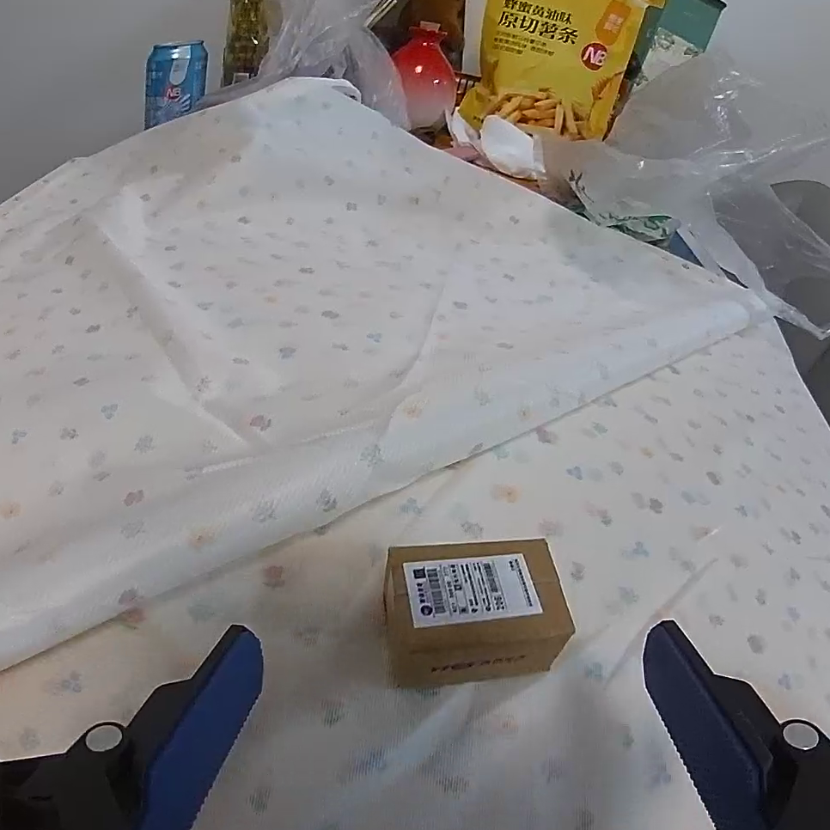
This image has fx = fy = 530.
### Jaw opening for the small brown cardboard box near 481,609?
Maybe 4.7 cm.

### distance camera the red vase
About 46.7 cm from the camera.

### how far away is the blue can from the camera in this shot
Estimated at 36.0 cm.

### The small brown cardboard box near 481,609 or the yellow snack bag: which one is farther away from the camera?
The yellow snack bag, I'd say.

